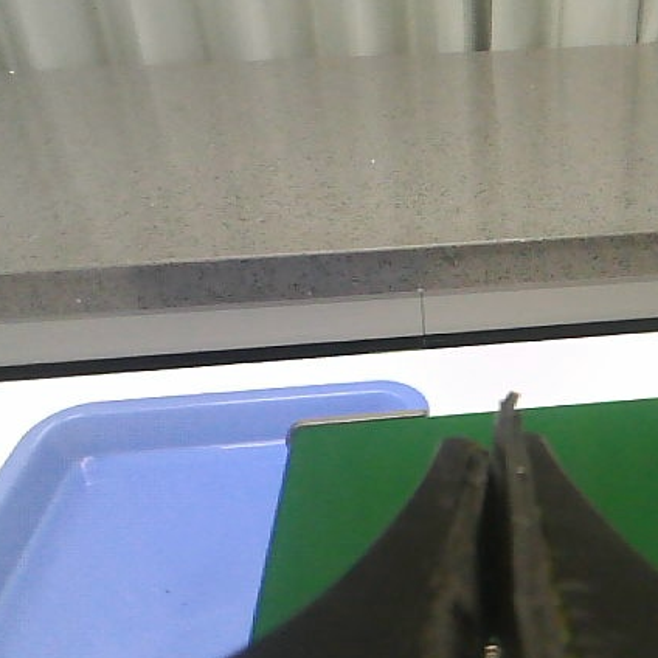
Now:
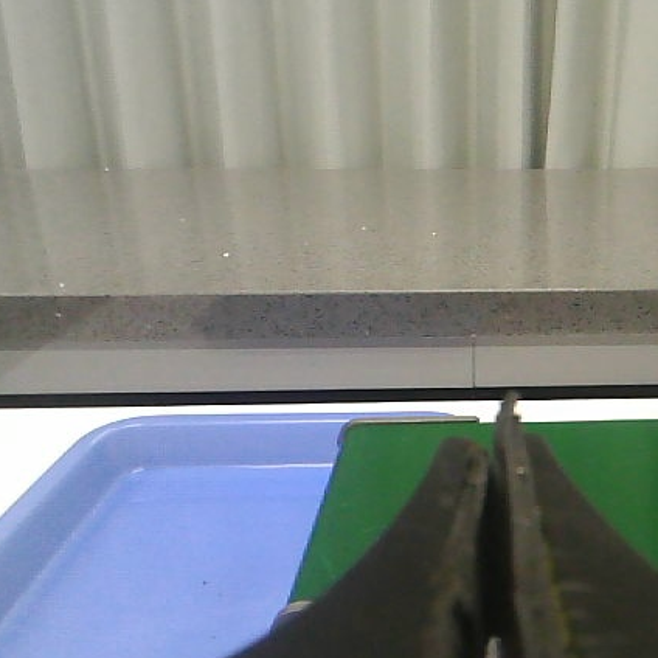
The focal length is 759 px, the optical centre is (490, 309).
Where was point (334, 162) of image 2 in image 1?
[262, 49]
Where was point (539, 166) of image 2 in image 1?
[484, 47]
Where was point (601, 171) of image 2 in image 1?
[550, 52]
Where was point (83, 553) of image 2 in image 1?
[43, 563]
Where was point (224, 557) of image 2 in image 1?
[184, 559]
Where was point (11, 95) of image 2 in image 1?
out of view
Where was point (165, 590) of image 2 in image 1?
[129, 602]
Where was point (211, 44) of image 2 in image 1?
out of view
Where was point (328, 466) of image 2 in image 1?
[281, 443]
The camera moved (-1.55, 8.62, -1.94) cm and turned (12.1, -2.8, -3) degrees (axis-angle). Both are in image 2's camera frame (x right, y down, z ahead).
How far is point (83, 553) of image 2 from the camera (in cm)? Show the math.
In image 1: (43, 563)
Lens distortion: small
Corrected for the turn = (43, 563) rotated by (-12.1, 2.8, 3) degrees = (34, 721)
Shift in y = 721 - 553 = 168 px
Pixels from centre = 721 - 309 = 412 px
Depth = (focal length * move down - pixels from centre * move ahead) / shift = (759 * 8.62 - 412 * (-1.94)) / 168 = (6542.58 - (-799.28)) / 168 = 7341.86 / 168 = 43.7 cm
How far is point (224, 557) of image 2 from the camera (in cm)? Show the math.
In image 1: (184, 559)
Lens distortion: small
Corrected for the turn = (184, 559) rotated by (-12.1, 2.8, 3) degrees = (181, 728)
Shift in y = 728 - 557 = 171 px
Pixels from centre = 728 - 309 = 419 px
Depth = (focal length * move down - pixels from centre * move ahead) / shift = (759 * 8.62 - 419 * (-1.94)) / 171 = (6542.58 - (-812.86)) / 171 = 7355.44 / 171 = 43.0 cm
